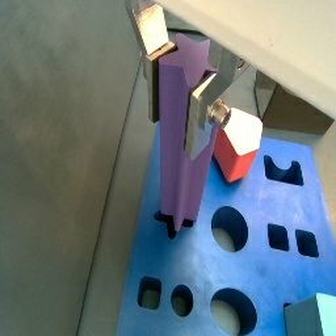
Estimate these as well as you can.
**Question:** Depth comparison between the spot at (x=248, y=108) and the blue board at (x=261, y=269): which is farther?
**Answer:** Of the spot at (x=248, y=108) and the blue board at (x=261, y=269), the one with the larger depth is the spot at (x=248, y=108).

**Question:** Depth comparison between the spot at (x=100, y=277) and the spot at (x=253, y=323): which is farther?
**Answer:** Of the spot at (x=100, y=277) and the spot at (x=253, y=323), the one with the larger depth is the spot at (x=100, y=277).

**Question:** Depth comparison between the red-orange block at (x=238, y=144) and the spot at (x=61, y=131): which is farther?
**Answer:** Of the red-orange block at (x=238, y=144) and the spot at (x=61, y=131), the one with the larger depth is the spot at (x=61, y=131).

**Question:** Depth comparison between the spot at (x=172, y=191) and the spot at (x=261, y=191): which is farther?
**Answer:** Of the spot at (x=172, y=191) and the spot at (x=261, y=191), the one with the larger depth is the spot at (x=261, y=191).

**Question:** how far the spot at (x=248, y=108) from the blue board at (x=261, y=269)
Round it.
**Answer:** The spot at (x=248, y=108) and the blue board at (x=261, y=269) sit about 26 cm from each other.

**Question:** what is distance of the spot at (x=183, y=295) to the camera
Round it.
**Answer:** The spot at (x=183, y=295) is at a depth of 24 cm.

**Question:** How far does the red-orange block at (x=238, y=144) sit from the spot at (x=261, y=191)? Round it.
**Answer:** distance from the spot at (x=261, y=191) to the red-orange block at (x=238, y=144) is roughly 7 cm

